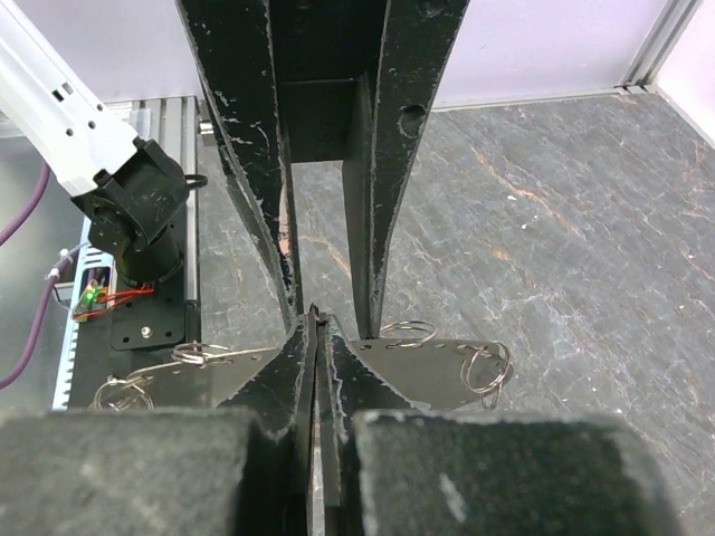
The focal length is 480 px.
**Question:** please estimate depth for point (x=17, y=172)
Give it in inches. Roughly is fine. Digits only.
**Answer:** 23

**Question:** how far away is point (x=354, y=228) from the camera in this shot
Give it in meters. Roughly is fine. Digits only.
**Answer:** 0.17

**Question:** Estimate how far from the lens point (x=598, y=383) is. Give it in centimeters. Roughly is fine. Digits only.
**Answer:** 47

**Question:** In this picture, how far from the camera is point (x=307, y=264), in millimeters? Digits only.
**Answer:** 527

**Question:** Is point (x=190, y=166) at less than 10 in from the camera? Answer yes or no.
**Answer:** no

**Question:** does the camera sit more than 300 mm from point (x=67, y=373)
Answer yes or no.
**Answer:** yes

